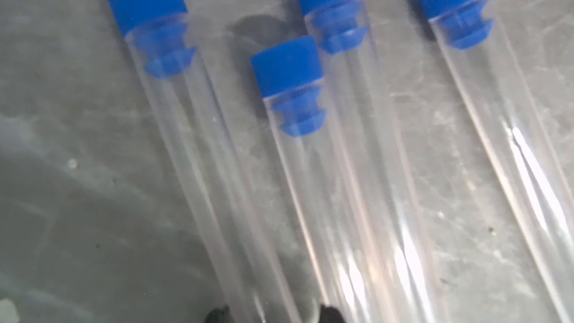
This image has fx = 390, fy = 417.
Compute the real length of the blue stopper at x=288, y=68. Use cm.
Answer: 2.1 cm
I'm wondering whether the blue stopper at x=288, y=68 is less wide than 3 cm.
(1) No
(2) Yes
Answer: 2
the depth at the blue stopper at x=288, y=68?
(1) 9.0 cm
(2) 2.5 cm
(3) 4.7 cm
Answer: 1
